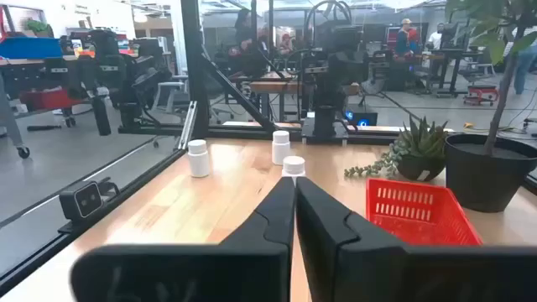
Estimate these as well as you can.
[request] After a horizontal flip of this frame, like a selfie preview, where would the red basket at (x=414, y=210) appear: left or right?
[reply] left
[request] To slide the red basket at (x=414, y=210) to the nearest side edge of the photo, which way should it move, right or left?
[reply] right
